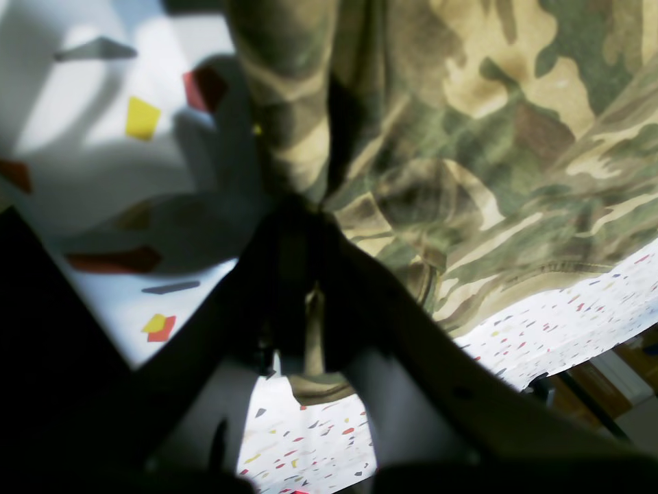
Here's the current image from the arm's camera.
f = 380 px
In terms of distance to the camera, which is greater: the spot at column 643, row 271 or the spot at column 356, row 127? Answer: The spot at column 643, row 271
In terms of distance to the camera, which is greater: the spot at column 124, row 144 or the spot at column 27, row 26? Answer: The spot at column 124, row 144
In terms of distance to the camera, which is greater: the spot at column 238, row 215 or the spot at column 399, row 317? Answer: The spot at column 238, row 215
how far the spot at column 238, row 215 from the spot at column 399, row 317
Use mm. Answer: About 58 millimeters
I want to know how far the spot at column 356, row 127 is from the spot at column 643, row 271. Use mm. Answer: About 415 millimeters
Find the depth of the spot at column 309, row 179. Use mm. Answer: About 94 millimeters
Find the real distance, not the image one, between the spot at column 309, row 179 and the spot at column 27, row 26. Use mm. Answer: About 61 millimeters
